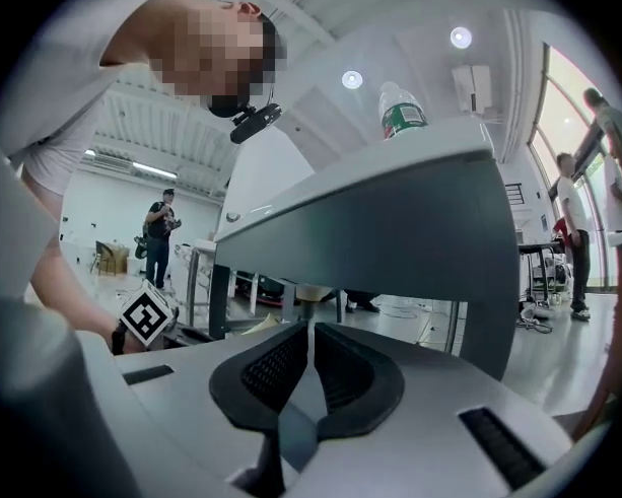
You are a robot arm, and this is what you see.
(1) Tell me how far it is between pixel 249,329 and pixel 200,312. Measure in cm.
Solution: I get 140.8 centimetres.
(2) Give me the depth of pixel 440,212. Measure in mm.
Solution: The depth is 67 millimetres.
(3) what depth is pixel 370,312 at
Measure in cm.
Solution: Maybe 146.9 centimetres.
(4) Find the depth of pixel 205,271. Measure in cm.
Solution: It's about 158.3 centimetres away.
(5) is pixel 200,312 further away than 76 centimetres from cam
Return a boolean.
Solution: True
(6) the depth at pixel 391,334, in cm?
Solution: Looks like 89.7 centimetres.
